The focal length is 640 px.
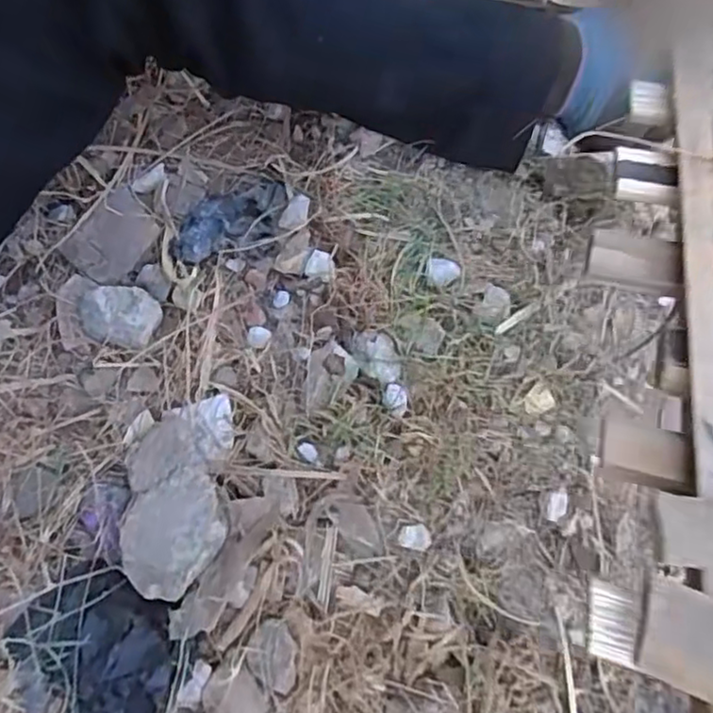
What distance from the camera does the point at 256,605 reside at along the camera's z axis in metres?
0.423

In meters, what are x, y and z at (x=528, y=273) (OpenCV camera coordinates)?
(0.133, -0.069, 0.509)

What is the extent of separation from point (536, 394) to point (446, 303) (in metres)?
0.089

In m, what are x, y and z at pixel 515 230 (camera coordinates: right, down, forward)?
(0.127, -0.105, 0.518)

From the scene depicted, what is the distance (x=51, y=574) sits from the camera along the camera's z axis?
1.330 feet

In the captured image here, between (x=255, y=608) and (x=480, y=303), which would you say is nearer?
(x=255, y=608)

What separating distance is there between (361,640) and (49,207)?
0.379m

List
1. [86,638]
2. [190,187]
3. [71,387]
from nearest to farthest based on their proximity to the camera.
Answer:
[86,638] → [71,387] → [190,187]

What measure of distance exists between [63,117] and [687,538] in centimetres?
39.1

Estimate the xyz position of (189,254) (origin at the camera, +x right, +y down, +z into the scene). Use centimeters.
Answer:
(-13.1, -8.1, 48.3)

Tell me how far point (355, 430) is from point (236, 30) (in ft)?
0.944

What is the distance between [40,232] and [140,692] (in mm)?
314

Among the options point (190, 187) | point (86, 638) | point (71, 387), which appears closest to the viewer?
point (86, 638)

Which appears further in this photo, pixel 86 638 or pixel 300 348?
pixel 300 348

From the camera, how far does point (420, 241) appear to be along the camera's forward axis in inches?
19.94

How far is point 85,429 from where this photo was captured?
1.470 feet

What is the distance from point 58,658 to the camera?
1.258ft

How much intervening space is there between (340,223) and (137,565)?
10.76 inches

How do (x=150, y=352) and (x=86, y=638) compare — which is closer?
(x=86, y=638)

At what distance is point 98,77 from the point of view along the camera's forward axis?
0.376 meters

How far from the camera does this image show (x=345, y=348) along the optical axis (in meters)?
0.470

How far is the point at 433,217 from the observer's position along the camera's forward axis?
1.703 feet

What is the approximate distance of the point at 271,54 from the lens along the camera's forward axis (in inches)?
16.73
